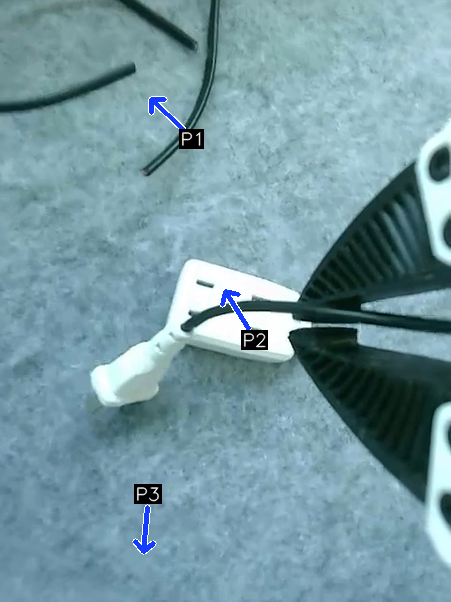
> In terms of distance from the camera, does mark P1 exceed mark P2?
yes
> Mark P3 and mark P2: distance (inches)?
3.7
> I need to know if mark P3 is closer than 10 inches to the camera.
yes
